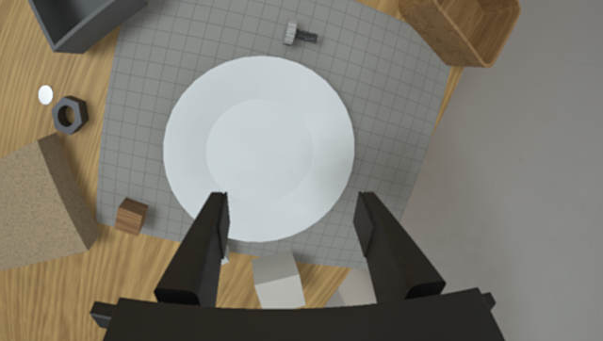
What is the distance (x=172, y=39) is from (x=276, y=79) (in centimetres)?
12.0

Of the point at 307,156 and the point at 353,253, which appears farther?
the point at 353,253

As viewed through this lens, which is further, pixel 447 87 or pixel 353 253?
pixel 353 253

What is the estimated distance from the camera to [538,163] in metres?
0.49

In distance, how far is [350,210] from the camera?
1.266 ft

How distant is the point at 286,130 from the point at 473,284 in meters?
0.51

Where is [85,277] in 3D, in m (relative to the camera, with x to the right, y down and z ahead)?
(-0.307, 0.158, 0.337)

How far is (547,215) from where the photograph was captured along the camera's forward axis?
43.3 centimetres

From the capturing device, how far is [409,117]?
36.4 cm

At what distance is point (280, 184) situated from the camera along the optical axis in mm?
349

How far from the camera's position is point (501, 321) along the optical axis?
428 mm

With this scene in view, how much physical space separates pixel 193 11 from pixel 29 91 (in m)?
0.23

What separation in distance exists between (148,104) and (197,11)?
0.11 metres

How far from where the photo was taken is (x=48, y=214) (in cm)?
25.8

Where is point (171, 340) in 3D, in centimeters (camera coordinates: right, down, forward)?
(-2.9, 3.9, 5.7)

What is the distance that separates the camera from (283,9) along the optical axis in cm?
29.3
